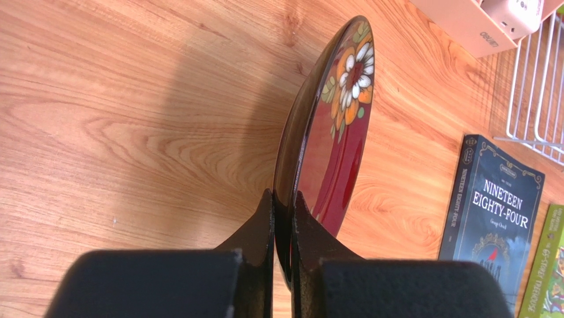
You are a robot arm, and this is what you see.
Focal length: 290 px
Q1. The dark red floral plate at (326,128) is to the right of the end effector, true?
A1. Yes

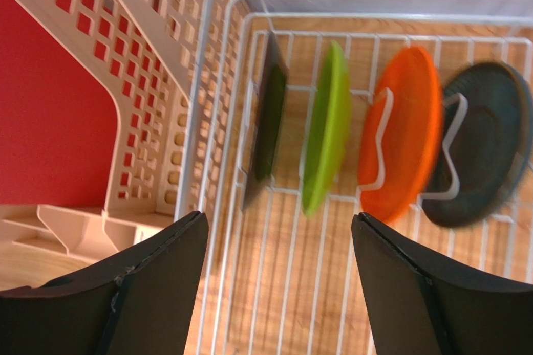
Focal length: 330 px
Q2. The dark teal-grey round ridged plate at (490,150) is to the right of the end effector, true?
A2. Yes

